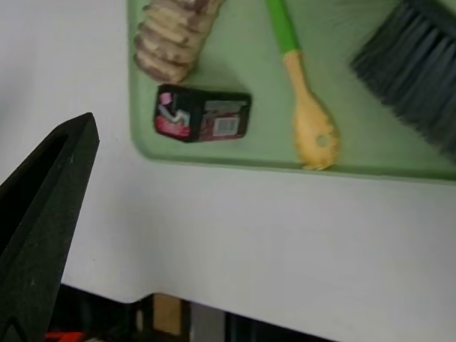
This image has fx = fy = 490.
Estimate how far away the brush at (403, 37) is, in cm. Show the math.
Actual size ≈ 7.0 cm
Edges: (359, 78), (441, 4)
Size in pixels = √((441 - 359)² + (78 - 4)²) = 110 px
Depth = focal length × actual size / size in pixels = 490 × 7.0 / 110 = 31.2 cm
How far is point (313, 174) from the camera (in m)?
0.41
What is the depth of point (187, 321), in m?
0.63
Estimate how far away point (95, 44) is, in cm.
55.3
